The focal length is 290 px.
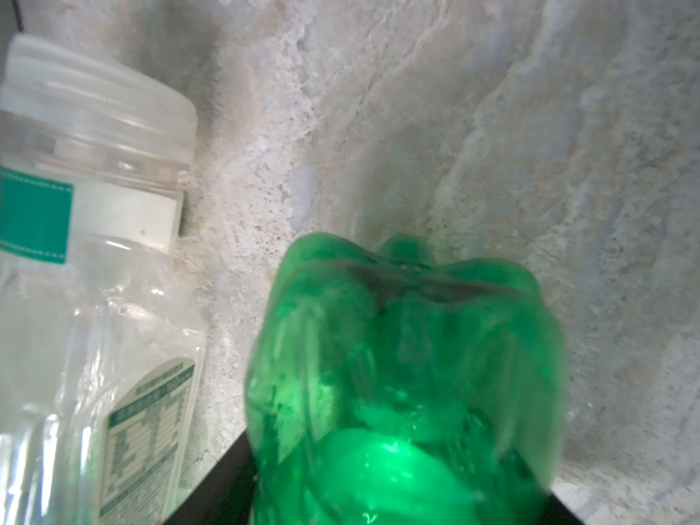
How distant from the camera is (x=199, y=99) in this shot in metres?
0.103

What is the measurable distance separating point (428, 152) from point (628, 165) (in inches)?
1.95

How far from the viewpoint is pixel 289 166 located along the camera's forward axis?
9.7cm

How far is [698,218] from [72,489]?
17.0 cm

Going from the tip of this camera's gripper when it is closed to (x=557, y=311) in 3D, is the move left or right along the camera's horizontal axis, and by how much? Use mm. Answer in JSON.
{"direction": "right", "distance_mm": 55}

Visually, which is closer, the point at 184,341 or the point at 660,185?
the point at 660,185

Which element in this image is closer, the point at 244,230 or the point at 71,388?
the point at 71,388

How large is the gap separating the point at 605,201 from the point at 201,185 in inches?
4.93

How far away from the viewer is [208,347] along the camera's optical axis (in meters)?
0.122

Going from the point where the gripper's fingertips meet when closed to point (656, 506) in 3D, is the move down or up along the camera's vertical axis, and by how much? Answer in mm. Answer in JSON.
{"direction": "down", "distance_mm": 19}

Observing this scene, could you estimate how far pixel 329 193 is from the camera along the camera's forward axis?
0.312ft

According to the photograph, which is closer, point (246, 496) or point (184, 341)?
point (246, 496)

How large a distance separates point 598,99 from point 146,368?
0.142 meters

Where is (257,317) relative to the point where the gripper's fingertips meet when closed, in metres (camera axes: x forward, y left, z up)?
(0.017, 0.038, 0.030)

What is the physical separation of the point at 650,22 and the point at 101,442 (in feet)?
0.551

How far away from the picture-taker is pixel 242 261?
0.360ft

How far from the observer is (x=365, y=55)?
8.4cm

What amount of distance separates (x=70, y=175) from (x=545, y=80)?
12.0cm

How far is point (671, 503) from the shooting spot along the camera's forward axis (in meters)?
0.081

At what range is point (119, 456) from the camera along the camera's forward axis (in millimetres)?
89

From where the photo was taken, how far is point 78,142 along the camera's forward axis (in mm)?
76

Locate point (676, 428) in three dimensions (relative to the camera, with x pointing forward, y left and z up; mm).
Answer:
(77, -91, -44)

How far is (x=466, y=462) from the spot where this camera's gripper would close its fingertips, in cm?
4.0

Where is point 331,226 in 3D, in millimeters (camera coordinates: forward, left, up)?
(97, 5, 11)

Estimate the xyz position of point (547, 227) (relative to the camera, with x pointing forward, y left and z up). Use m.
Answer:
(0.078, -0.055, 0.009)
